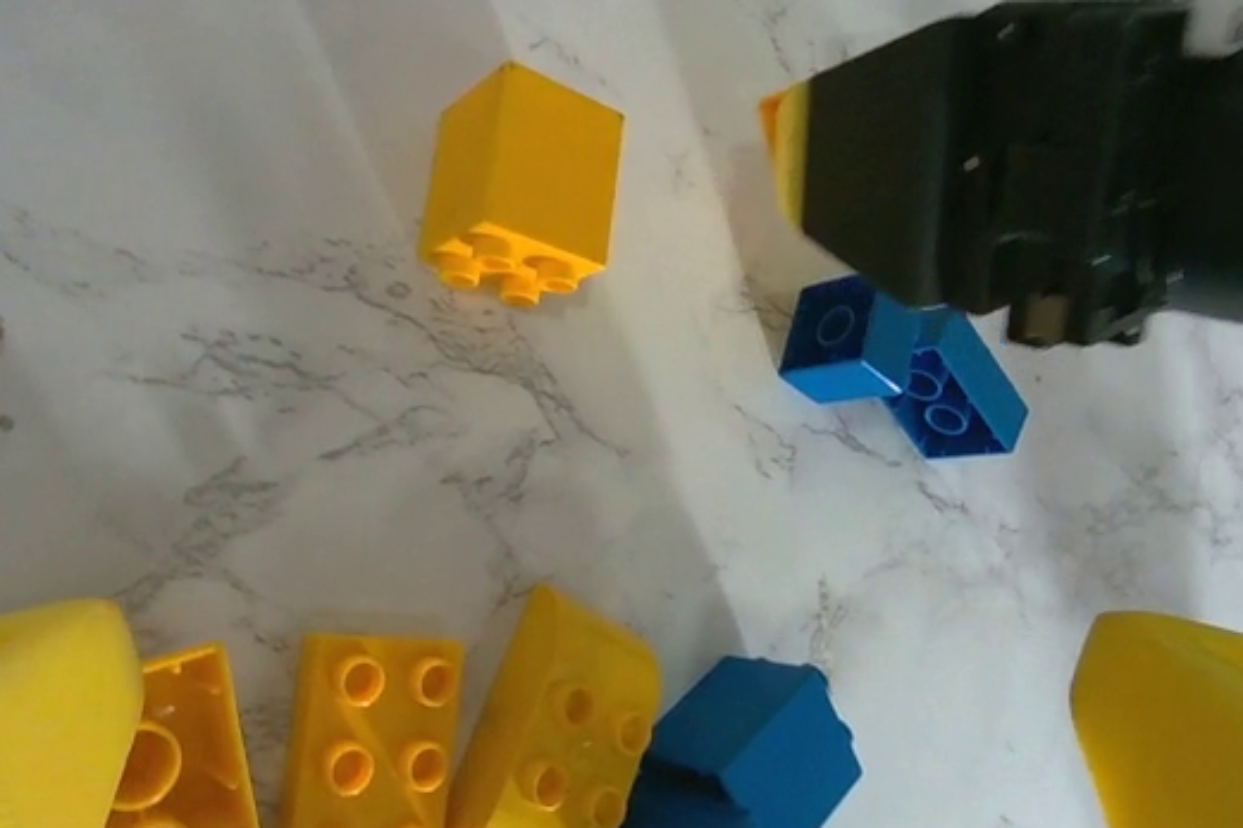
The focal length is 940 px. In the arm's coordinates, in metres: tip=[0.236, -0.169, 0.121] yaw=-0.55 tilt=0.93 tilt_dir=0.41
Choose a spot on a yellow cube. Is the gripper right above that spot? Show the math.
Yellow cube: pixel (521, 182)
Where the gripper would land: (257, 600)
Gap right in the picture ≈ 0.037 m
Gap up in the picture ≈ 0.086 m
Picture right, in the arm's axes = (cos(yaw), sin(yaw)) = (cos(-0.55), sin(-0.55)) = (0.853, -0.523)
Picture up, in the arm's axes = (-sin(yaw), cos(yaw)) = (0.523, 0.853)
Move = gap right × picture right + gap up × picture up = 0.037 × (0.853, -0.523) + 0.086 × (0.523, 0.853) = (0.077, 0.054) m
New position = tip + move = (0.236, -0.169) + (0.077, 0.054) = (0.313, -0.115) m
Length of the move = √(0.077² + 0.054²) = 0.094 m
Lined up (within 0.02 m)? 0.094 ≥ 0.02, so no
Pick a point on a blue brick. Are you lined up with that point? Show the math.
Blue brick: pixel (731, 798)
Where the gripper would land: (257, 600)
Gap right in the picture ≈ 0.096 m
Gap up in the picture ≈ -0.042 m
Picture right, in the arm's axes = (cos(yaw), sin(yaw)) = (cos(-0.55), sin(-0.55)) = (0.853, -0.523)
Picture up, in the arm's axes = (-sin(yaw), cos(yaw)) = (0.523, 0.853)
Move = gap right × picture right + gap up × picture up = 0.096 × (0.853, -0.523) + (-0.042) × (0.523, 0.853) = (0.060, -0.086) m
New position = tip + move = (0.236, -0.169) + (0.060, -0.086) = (0.296, -0.255) m
Length of the move = √(0.060² + (-0.086)²) = 0.105 m
Lined up (within 0.02 m)? 0.105 ≥ 0.02, so no
